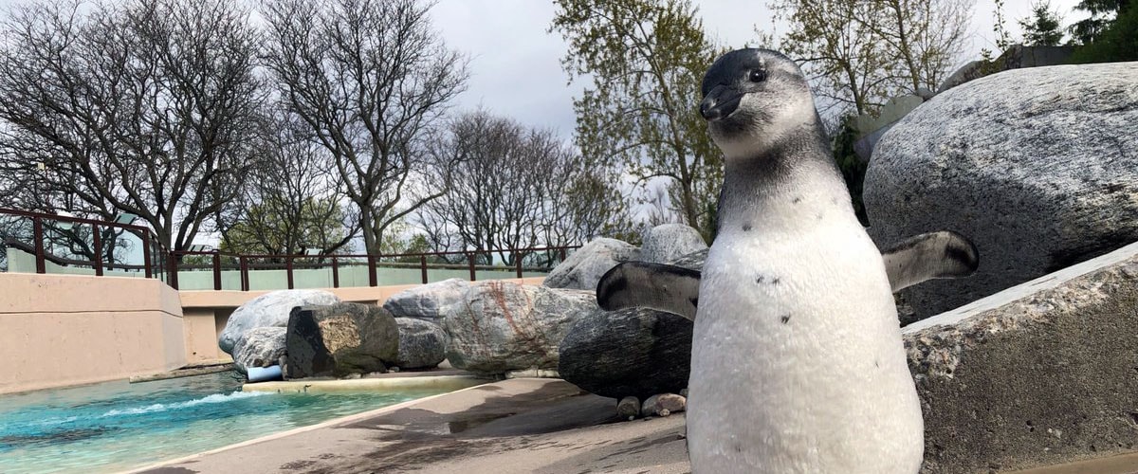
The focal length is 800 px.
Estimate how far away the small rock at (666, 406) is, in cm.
598.4
